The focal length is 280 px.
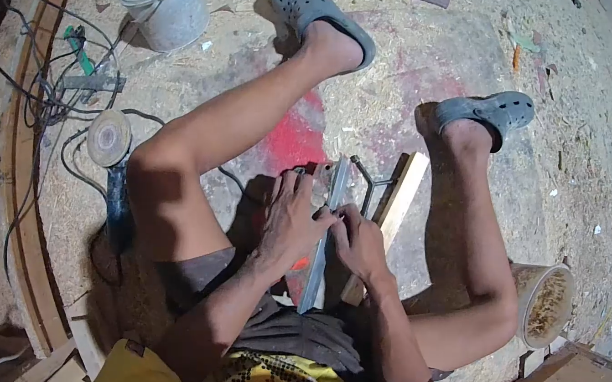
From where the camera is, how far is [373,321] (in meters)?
0.425

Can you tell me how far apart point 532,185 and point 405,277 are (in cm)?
47.4

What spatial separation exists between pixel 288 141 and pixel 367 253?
28.4 cm

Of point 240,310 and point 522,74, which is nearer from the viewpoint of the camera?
point 240,310

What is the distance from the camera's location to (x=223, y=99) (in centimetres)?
41.9

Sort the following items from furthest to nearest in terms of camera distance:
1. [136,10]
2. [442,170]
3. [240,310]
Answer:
[442,170]
[136,10]
[240,310]

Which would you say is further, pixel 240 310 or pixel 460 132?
pixel 460 132

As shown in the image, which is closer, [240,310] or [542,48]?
[240,310]

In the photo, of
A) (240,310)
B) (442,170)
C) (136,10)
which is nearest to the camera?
(240,310)

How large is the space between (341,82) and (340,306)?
48.3 centimetres

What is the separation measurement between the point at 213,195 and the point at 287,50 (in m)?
0.363

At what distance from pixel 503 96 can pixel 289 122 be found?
49.4cm

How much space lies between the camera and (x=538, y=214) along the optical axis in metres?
0.599

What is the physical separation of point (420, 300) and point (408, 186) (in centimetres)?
26.8

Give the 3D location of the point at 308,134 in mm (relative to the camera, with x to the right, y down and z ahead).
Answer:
(5, -119, 582)

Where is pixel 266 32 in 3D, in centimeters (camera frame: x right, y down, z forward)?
(-9.9, -37.3, 57.7)

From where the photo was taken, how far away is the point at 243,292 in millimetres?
349

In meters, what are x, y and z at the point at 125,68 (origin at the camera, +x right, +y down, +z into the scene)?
(-0.457, -0.307, 0.542)

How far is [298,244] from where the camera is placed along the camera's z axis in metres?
0.387

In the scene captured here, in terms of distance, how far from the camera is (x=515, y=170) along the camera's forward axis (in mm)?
603

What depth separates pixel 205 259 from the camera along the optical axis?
0.398 metres

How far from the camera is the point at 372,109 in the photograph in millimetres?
588

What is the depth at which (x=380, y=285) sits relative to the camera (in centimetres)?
43.1
